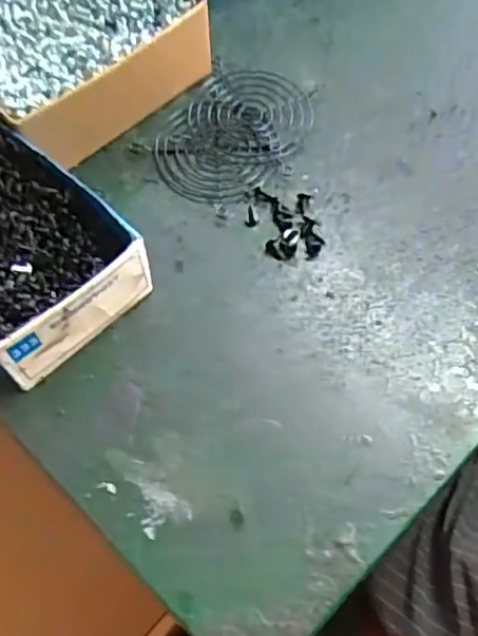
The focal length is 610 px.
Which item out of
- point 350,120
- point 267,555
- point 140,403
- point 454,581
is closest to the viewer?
point 267,555

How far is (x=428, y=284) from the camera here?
15.55 inches

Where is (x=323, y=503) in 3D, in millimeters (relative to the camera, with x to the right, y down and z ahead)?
(47, 102, 326)

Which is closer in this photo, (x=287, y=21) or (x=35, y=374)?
(x=35, y=374)

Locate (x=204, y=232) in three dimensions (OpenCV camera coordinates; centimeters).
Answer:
(-2.3, -5.5, 41.5)

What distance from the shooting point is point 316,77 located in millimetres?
470

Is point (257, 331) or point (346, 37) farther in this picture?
point (346, 37)

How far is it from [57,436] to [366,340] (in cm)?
19.2

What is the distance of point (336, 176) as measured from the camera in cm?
43.4

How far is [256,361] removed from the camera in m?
0.371

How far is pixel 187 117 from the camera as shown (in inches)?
17.94

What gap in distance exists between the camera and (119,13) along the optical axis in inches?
18.05

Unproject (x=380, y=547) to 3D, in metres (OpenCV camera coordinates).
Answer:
(0.076, 0.124, 0.316)

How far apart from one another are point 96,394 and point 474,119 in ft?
1.089

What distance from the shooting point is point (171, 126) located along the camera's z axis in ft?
1.481

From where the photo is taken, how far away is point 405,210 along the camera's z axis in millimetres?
423

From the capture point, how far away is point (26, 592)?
0.525 meters

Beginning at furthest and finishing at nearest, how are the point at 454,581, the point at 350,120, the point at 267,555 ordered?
the point at 350,120 > the point at 454,581 > the point at 267,555

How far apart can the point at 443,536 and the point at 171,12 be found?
16.49 inches

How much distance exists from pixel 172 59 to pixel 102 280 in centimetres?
18.3

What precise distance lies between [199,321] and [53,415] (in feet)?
0.344

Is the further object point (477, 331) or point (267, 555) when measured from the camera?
point (477, 331)

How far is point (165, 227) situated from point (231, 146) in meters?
0.080
